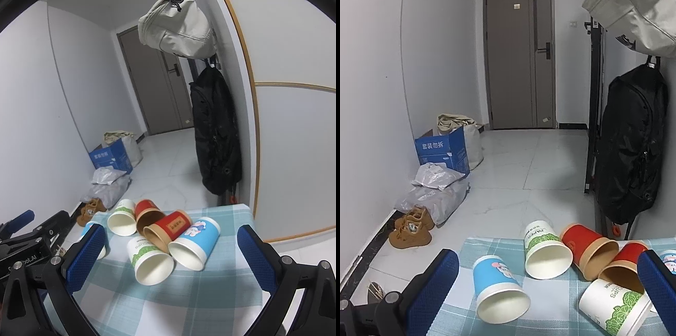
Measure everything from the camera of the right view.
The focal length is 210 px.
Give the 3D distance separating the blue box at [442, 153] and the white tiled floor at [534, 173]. 66.5 centimeters
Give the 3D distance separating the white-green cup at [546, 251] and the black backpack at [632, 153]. 33.9 centimeters
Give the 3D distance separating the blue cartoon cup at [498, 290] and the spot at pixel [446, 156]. 121.6 centimeters
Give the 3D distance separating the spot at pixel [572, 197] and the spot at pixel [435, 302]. 118.8 centimeters
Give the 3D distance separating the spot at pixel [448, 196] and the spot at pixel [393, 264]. 48.8 centimeters
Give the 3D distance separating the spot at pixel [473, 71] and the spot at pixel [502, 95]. 46.4 centimeters
